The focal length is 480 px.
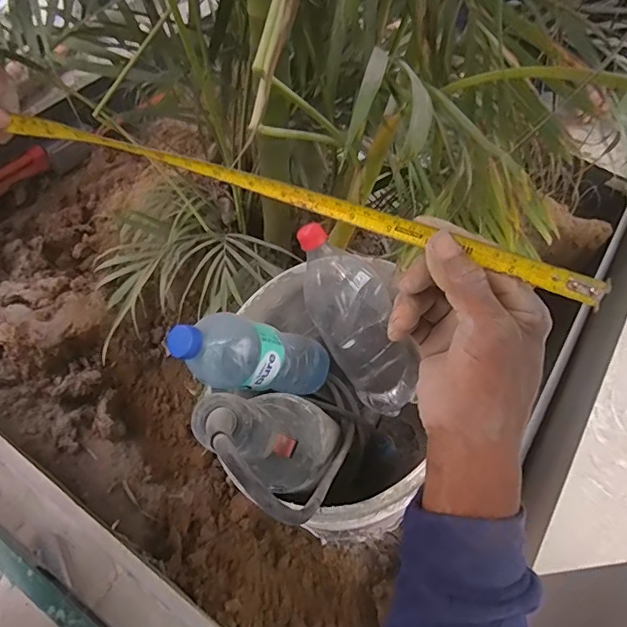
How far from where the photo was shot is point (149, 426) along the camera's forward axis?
81.3 centimetres

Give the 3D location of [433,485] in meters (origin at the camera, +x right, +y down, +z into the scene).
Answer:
(0.073, 0.104, 0.290)

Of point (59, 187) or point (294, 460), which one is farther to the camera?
point (59, 187)

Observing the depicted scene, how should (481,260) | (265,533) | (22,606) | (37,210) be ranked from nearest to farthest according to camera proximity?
(481,260) < (22,606) < (265,533) < (37,210)

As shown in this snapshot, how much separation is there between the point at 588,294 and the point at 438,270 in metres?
0.080

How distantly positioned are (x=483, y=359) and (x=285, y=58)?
1.420 feet

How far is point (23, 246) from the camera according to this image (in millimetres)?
921

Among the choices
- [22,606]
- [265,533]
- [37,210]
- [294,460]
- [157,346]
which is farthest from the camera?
[37,210]

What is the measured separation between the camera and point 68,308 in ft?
2.560

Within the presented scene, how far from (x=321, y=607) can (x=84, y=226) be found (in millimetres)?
841

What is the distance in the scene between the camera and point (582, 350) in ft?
2.594

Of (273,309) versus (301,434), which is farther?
(273,309)

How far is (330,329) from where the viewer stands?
59.2cm

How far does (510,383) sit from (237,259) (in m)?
0.532

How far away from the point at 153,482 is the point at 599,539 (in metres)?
0.608

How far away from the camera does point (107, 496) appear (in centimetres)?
70.0

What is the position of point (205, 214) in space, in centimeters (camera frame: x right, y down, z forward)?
(-17.5, -16.0, 76.7)

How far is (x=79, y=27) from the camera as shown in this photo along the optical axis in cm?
53.9

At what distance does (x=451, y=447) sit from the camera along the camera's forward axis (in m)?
0.279

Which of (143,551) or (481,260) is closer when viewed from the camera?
(481,260)

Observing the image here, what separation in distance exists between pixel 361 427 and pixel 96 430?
0.430 meters

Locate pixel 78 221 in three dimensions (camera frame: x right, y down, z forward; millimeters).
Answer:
(-513, -201, 1034)

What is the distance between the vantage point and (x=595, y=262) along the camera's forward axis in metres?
0.916
